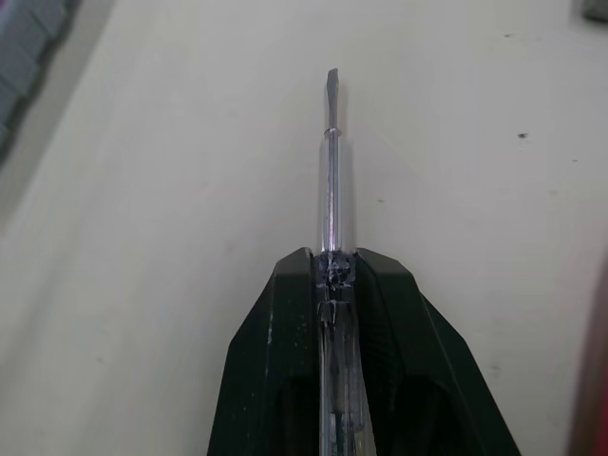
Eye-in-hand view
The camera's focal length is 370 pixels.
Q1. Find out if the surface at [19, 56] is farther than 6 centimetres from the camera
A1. Yep

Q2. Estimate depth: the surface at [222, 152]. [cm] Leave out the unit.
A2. 11.6

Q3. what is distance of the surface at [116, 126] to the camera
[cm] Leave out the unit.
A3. 12.3

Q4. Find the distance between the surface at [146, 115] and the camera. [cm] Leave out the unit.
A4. 12.3

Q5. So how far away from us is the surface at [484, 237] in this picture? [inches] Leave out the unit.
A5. 4.0

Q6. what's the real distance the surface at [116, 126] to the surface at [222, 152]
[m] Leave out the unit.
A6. 0.039

